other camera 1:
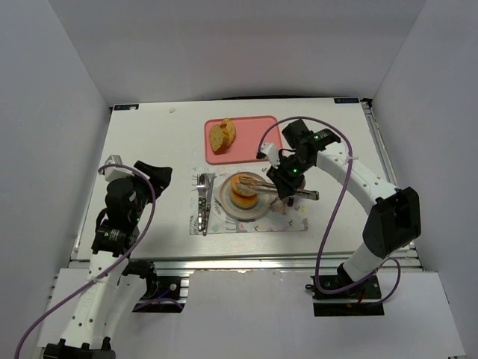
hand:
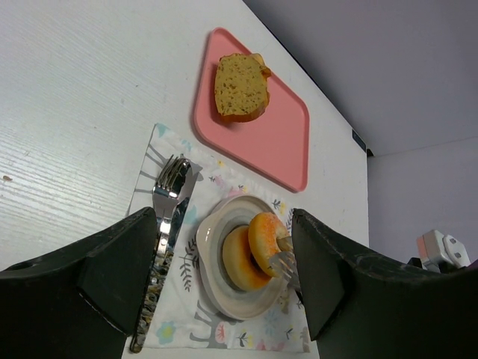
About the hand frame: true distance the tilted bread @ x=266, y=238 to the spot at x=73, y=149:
25 centimetres
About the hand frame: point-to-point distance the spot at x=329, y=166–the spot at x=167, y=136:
48 centimetres
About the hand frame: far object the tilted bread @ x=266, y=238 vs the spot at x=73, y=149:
The tilted bread @ x=266, y=238
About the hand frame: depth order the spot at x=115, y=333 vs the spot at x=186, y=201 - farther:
The spot at x=186, y=201
